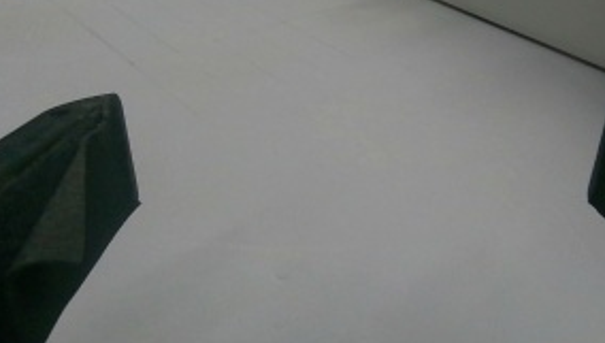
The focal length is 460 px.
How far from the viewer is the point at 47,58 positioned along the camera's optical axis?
290 mm

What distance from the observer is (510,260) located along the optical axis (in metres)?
0.190

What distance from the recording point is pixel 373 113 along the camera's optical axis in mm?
267

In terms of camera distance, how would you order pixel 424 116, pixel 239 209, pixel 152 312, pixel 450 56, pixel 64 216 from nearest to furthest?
pixel 64 216 < pixel 152 312 < pixel 239 209 < pixel 424 116 < pixel 450 56

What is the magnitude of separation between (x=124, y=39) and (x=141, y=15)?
0.040 m

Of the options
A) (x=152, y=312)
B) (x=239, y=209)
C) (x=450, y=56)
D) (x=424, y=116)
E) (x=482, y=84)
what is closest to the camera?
(x=152, y=312)

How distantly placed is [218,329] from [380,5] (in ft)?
1.071

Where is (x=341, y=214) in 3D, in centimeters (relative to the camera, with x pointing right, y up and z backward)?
(1.8, -1.9, -20.6)

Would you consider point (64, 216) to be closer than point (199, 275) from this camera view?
Yes

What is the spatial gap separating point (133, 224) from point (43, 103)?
0.352 ft

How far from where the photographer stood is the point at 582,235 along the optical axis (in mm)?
203

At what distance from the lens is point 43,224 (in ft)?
0.216

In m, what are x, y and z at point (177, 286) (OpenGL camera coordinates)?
(-0.044, -0.041, -0.174)

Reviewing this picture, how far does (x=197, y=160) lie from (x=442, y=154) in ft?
0.412

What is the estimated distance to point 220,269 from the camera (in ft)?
0.591

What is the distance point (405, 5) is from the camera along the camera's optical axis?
0.404 m

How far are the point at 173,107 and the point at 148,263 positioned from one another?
10.5 centimetres

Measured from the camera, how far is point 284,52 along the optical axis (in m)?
0.318

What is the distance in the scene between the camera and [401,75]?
1.002 ft

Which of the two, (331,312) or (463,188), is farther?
(463,188)

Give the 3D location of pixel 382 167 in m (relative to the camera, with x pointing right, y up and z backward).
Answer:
(0.041, 0.002, -0.231)

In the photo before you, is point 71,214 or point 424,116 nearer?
point 71,214

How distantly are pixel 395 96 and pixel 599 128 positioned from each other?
130 mm
